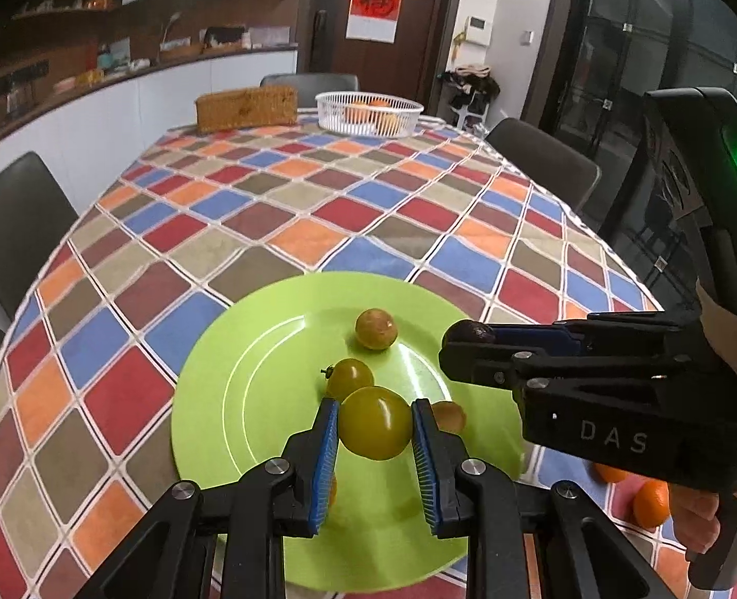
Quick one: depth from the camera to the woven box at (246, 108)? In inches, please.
The camera is 24.6 in from the woven box at (246, 108).
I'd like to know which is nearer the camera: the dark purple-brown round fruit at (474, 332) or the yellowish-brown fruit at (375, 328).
It looks like the dark purple-brown round fruit is nearer.
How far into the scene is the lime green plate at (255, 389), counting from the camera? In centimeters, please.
The lime green plate at (255, 389) sits about 18.8 cm away.
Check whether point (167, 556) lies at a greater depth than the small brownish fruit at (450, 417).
No.
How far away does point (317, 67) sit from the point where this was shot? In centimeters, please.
About 170.1 cm from the camera.
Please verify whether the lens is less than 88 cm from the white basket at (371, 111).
Yes.
